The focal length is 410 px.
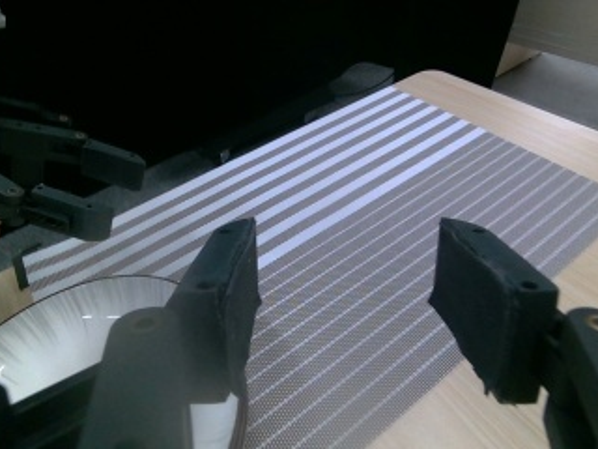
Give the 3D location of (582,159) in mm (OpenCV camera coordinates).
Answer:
(272, -62, 379)

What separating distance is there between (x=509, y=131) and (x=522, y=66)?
175.8 cm

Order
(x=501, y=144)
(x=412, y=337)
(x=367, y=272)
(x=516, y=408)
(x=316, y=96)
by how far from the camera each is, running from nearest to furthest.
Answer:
(x=516, y=408) → (x=412, y=337) → (x=367, y=272) → (x=501, y=144) → (x=316, y=96)

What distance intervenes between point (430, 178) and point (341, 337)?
0.622 ft

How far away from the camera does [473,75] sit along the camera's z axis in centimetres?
132.8

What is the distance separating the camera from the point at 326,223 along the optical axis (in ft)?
1.184

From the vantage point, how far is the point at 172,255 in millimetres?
357

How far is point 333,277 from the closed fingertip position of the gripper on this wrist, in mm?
209

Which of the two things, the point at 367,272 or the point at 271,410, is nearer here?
the point at 271,410

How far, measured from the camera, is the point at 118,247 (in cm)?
37.2

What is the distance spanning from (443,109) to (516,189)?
154mm

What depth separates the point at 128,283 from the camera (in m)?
0.285

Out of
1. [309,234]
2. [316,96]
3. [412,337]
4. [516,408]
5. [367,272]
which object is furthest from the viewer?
[316,96]

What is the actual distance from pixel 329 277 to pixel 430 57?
1.362 meters

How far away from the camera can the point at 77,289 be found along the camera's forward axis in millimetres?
282

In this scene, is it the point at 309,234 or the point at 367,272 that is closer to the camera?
the point at 367,272

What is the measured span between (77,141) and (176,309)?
23.6 centimetres

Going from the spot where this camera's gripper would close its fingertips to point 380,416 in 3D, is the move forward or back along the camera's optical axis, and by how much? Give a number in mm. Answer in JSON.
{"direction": "forward", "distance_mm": 128}

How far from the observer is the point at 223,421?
0.734 ft

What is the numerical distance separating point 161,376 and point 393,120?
45.4cm

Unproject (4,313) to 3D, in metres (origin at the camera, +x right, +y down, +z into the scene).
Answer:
(-0.237, 0.072, 0.332)

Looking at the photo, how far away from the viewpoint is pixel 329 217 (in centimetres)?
36.5

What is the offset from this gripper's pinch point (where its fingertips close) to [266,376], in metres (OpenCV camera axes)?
(-0.033, 0.094, 0.155)

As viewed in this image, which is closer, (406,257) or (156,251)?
(406,257)

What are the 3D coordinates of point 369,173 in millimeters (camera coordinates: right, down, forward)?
(70, -51, 405)

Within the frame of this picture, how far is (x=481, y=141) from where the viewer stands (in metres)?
0.419

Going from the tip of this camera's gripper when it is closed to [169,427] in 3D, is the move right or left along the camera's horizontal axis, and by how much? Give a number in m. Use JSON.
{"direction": "left", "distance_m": 0.028}
